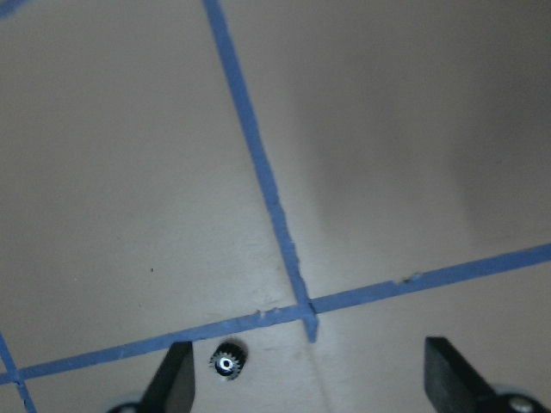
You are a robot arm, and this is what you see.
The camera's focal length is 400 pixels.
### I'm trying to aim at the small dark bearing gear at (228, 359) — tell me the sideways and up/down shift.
Left 48 millimetres, down 67 millimetres.

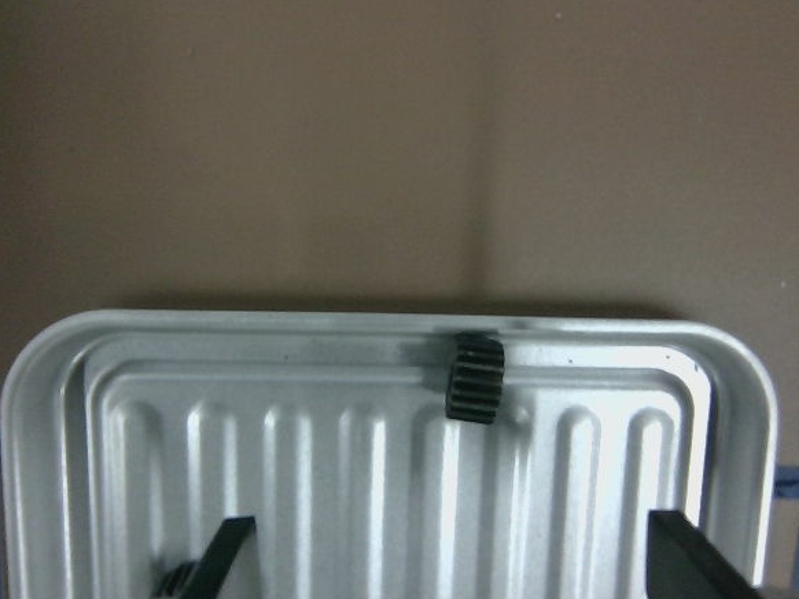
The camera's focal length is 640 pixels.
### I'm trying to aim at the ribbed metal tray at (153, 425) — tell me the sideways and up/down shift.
Left 79 millimetres, up 22 millimetres.

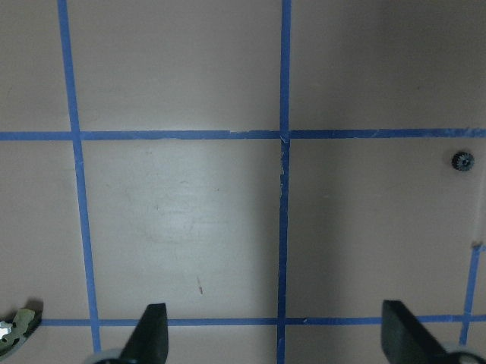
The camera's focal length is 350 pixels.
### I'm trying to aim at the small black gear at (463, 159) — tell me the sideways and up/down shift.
Right 237 millimetres, up 57 millimetres.

